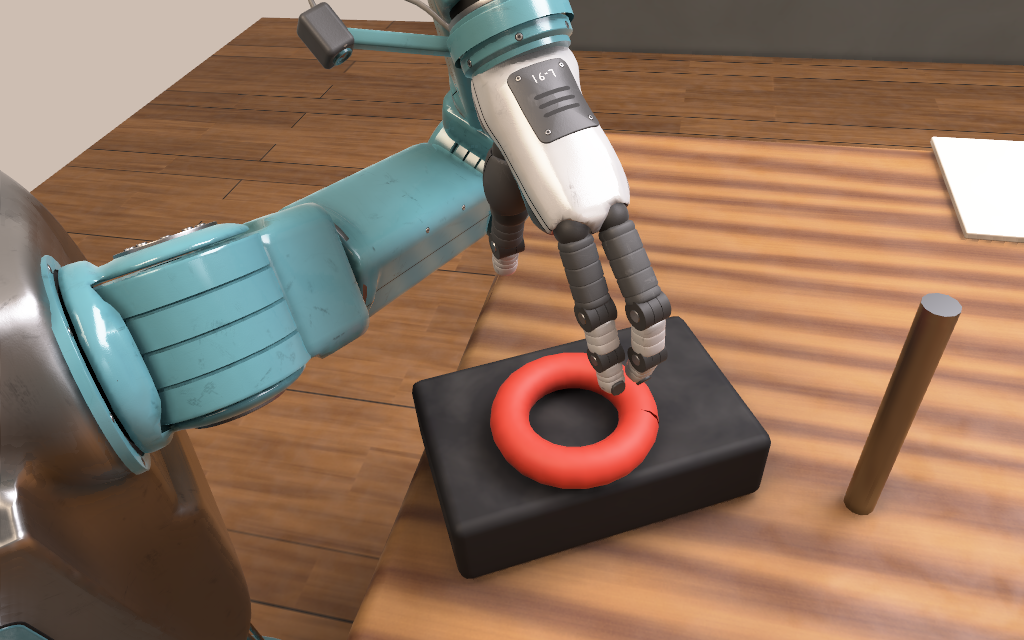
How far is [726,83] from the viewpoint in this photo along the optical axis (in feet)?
9.712

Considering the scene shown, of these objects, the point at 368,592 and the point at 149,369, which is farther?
the point at 368,592

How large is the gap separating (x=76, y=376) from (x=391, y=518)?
1.248 metres

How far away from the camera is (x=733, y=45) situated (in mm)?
3130

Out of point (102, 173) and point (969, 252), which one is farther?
point (102, 173)

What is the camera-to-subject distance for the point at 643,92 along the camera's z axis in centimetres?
294.4

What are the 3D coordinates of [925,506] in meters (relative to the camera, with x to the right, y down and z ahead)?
(0.284, 0.128, 0.513)

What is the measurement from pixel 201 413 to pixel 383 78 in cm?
304.8

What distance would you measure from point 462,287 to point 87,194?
4.844 ft

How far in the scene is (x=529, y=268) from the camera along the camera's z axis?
0.742 metres

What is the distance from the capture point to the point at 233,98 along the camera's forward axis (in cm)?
313.3

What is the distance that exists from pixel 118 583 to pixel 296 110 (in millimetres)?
2828

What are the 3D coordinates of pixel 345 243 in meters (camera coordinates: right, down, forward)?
(-0.102, -0.047, 0.458)

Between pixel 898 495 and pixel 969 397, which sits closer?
pixel 898 495

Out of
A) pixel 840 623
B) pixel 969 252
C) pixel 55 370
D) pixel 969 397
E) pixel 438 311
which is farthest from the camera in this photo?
pixel 438 311

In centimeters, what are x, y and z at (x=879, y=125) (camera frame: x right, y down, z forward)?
(129.5, -68.6, 263.1)

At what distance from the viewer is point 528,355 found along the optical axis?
56.2cm

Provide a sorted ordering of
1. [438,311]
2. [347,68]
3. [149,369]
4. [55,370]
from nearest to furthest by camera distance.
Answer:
[55,370], [149,369], [438,311], [347,68]

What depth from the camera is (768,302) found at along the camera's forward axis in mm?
682

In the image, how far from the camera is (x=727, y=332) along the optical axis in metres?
0.656

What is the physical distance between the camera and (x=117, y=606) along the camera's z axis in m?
0.440

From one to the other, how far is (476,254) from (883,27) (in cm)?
199.4

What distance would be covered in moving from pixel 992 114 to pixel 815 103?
23.29 inches
